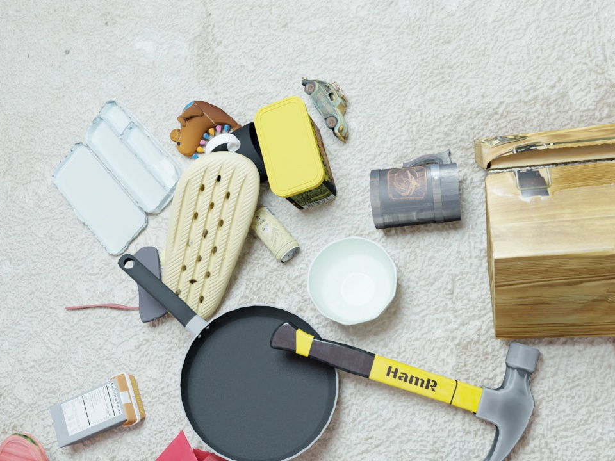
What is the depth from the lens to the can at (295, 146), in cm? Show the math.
Edges: (276, 101), (308, 208)
Physical size parallel to the image plane ≈ 15.5 cm
Size in pixels = √((308 - 276)² + (208 - 101)²) = 112 px
Focal length ≈ 590 px
Distance = focal length × physical size / size in pixels = 590 × 15.5 / 112 = 81.7 cm
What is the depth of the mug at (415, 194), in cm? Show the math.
Edges: (370, 197), (459, 186)
Physical size parallel to the image plane ≈ 11.8 cm
Size in pixels = √((459 - 370)² + (197 - 186)²) = 90 px
Distance = focal length × physical size / size in pixels = 590 × 11.8 / 90 = 77.4 cm
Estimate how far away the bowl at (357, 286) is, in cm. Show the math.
Edges: (307, 280), (397, 280)
Physical size parallel to the image plane ≈ 11.8 cm
Size in pixels = 397 - 307 = 90 px
Distance = focal length × physical size / size in pixels = 590 × 11.8 / 90 = 77.4 cm
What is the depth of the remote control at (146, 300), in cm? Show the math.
Edges: (144, 246), (154, 320)
Physical size parallel to the image plane ≈ 11.4 cm
Size in pixels = √((154 - 144)² + (320 - 246)²) = 75 px
Distance = focal length × physical size / size in pixels = 590 × 11.4 / 75 = 89.7 cm
